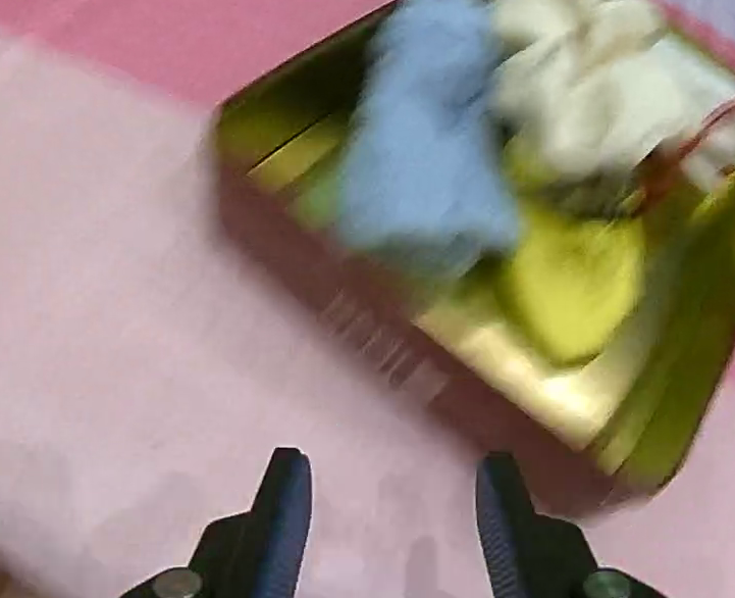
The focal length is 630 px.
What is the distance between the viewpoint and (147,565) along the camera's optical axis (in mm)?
166

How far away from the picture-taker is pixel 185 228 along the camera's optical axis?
0.220 metres

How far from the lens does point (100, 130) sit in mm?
235

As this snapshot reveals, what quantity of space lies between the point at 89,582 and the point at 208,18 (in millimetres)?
248

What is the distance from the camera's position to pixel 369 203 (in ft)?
0.673

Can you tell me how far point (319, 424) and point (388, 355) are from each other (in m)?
0.031

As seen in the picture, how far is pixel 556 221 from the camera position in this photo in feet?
0.718

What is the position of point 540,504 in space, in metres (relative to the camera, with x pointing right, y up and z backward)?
(0.058, -0.070, -0.199)

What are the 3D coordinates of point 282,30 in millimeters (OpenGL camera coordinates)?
(-42, 129, -282)

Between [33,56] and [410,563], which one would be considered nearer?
[410,563]

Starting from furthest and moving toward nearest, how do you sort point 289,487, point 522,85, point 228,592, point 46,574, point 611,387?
point 611,387 > point 522,85 > point 46,574 > point 289,487 > point 228,592

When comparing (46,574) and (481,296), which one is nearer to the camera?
(46,574)

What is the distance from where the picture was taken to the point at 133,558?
0.547 feet

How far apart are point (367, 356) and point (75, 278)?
0.105 meters

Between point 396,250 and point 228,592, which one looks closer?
point 228,592

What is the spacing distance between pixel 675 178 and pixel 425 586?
19.9 centimetres

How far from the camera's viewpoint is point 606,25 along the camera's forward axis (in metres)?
0.212

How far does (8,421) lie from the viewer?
176mm

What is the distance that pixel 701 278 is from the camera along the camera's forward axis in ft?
0.838

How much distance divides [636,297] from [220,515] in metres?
0.184

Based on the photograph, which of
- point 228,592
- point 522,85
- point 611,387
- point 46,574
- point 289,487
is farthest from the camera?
point 611,387

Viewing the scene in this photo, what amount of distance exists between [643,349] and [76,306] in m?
0.215

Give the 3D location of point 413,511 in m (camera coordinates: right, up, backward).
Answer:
(0.014, -0.066, -0.187)
